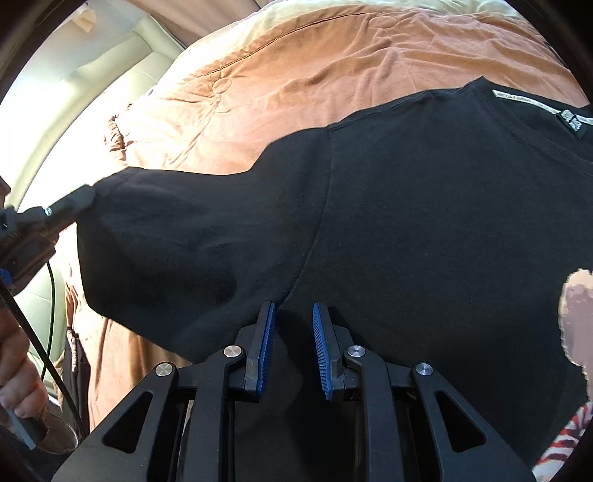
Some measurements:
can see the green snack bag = no
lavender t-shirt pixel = no lavender t-shirt visible
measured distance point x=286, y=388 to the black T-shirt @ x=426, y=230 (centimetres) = 11.6
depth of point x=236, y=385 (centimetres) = 6.2
